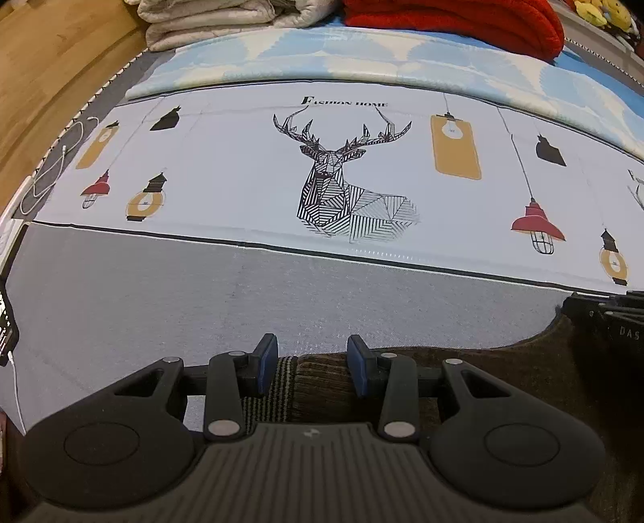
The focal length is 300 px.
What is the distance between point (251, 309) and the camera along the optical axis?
10.25 inches

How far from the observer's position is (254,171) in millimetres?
335

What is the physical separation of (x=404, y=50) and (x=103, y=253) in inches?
24.61

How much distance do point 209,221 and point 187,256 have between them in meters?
0.046

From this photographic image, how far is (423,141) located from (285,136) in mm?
176

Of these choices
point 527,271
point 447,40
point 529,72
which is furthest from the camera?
point 447,40

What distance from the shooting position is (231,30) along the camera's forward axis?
0.549m

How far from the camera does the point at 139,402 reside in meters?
0.062

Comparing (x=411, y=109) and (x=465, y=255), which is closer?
(x=465, y=255)

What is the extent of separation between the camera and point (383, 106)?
0.371 meters

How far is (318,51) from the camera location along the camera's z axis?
0.472 m

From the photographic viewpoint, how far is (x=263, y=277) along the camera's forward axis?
0.896 ft

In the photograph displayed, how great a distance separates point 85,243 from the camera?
323 millimetres

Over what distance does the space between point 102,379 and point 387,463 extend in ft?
1.032

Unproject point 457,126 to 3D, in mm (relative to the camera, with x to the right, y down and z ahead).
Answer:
(195, -193, 342)

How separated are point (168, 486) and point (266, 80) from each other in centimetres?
54.3

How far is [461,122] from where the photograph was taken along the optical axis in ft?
1.136

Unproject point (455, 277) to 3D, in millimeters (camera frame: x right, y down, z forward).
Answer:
(129, 9, 253)

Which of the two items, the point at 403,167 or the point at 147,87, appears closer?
the point at 403,167

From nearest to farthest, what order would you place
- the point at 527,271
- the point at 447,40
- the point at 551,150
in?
the point at 527,271, the point at 551,150, the point at 447,40

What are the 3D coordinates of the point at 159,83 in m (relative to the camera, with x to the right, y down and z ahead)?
(-0.325, -0.390, 0.482)

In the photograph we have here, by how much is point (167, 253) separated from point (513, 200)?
1.292 feet
